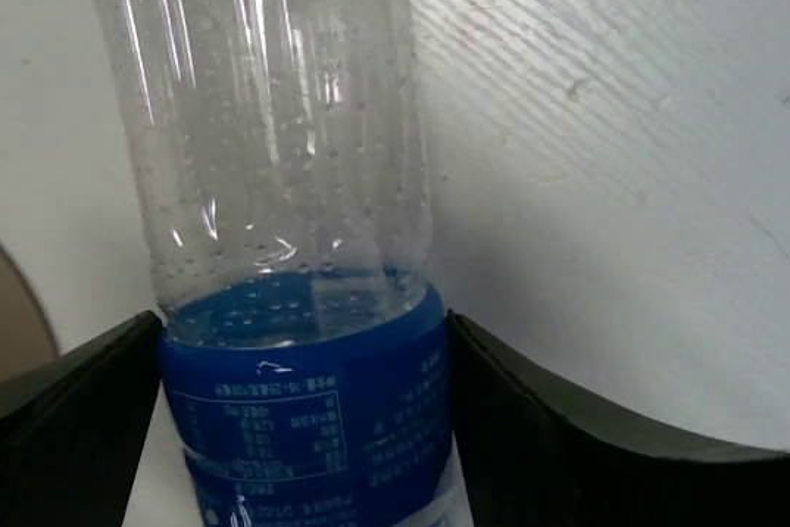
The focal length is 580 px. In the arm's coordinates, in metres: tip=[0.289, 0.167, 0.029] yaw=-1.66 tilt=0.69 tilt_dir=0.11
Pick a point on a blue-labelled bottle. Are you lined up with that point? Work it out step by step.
Blue-labelled bottle: at (256, 24)
Going straight down, the gripper lands at: (302, 325)
Error right in the picture ≈ -0.016 m
Error up in the picture ≈ 0.077 m
Picture right, in the arm's axes = (cos(yaw), sin(yaw)) = (cos(-1.66), sin(-1.66)) = (-0.089, -0.996)
Picture up, in the arm's axes = (-sin(yaw), cos(yaw)) = (0.996, -0.089)
Move = error right * picture right + error up * picture up = -0.016 * (-0.089, -0.996) + 0.077 * (0.996, -0.089) = (0.078, 0.009) m
Target = tip + move = (0.289, 0.167) + (0.078, 0.009) = (0.367, 0.176) m
Length of the move = sqrt(0.078^2 + 0.009^2) = 0.079 m
Lined up (within 0.02 m)? 0.079 >= 0.02, so no
